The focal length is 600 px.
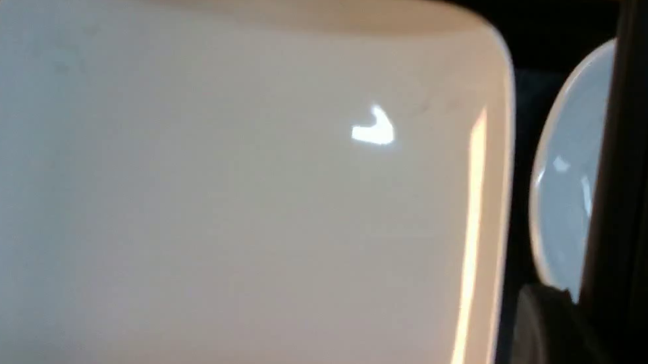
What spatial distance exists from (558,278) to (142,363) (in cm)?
18.0

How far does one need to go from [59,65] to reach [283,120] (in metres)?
0.10

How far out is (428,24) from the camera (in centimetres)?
25.9

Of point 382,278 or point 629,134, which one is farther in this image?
point 382,278

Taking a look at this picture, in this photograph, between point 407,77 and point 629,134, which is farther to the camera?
point 407,77

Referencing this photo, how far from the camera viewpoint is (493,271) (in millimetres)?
252

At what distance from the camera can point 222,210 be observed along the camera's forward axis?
0.888 ft

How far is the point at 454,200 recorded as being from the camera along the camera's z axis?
0.26 meters

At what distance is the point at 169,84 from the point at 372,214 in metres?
0.11

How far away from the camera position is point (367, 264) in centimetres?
26.2

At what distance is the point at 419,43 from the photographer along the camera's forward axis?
0.26 meters

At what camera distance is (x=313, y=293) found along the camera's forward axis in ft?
0.86

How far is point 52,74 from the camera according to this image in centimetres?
27.2

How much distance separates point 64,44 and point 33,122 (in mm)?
37

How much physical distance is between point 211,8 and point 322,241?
0.383 ft

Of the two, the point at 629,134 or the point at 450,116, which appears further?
the point at 450,116

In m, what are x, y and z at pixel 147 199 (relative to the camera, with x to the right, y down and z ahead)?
(-0.078, 0.008, 0.274)

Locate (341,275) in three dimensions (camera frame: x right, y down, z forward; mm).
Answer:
(8, 41, 263)

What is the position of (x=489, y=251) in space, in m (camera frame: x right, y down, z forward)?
(0.071, 0.030, 0.254)

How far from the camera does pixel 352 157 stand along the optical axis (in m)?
0.27

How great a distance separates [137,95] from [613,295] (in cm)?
23.2
